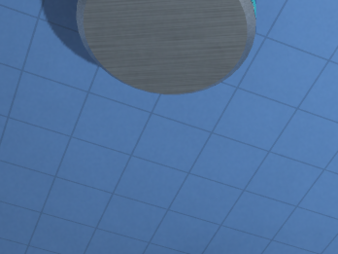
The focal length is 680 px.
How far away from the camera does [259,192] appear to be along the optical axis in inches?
17.40

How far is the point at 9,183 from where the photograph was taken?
45.5 cm

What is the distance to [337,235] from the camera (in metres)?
0.465

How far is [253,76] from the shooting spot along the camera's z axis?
0.379m

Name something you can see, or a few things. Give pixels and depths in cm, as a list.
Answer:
- can [168,7]: 31.2 cm

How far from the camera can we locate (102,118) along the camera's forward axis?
1.345ft
